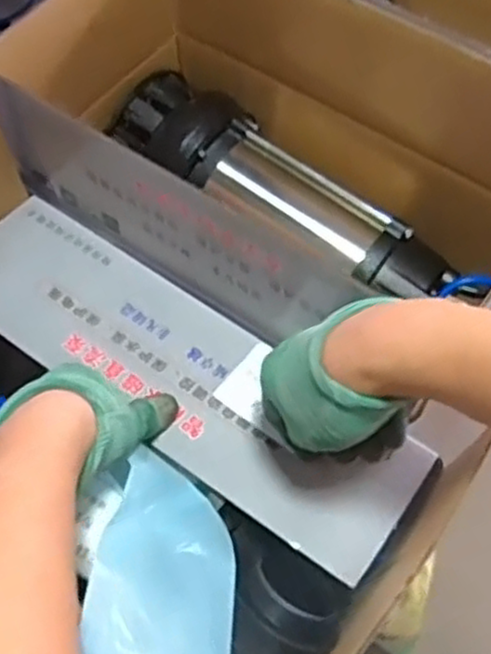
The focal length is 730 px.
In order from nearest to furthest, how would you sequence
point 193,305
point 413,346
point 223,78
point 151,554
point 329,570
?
1. point 413,346
2. point 151,554
3. point 329,570
4. point 193,305
5. point 223,78

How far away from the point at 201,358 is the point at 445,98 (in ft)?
0.936

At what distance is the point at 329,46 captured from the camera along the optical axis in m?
0.611

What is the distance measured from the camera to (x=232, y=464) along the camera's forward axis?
503 millimetres

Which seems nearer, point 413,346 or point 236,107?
point 413,346

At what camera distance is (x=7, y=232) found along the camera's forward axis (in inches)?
23.45

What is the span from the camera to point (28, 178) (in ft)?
2.037

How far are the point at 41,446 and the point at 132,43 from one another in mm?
436

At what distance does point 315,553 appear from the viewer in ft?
1.548

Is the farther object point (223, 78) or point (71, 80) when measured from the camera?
point (223, 78)

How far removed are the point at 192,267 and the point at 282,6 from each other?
0.240 m

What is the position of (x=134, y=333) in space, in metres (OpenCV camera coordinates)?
(-0.084, 0.005, 0.554)

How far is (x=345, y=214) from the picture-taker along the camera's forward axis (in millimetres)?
667

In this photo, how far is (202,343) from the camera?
1.817ft

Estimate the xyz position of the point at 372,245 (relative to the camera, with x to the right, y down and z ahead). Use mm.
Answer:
(114, -73, 650)

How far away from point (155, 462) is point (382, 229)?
0.304m

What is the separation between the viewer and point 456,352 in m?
0.335

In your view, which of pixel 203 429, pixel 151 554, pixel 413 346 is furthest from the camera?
pixel 203 429

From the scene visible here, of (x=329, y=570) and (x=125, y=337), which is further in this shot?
(x=125, y=337)

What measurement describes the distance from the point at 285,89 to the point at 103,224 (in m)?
0.223

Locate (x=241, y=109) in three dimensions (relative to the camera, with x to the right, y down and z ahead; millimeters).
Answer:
(-4, -216, 731)

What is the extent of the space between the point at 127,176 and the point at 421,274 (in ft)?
0.924

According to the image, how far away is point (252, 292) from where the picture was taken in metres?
0.533
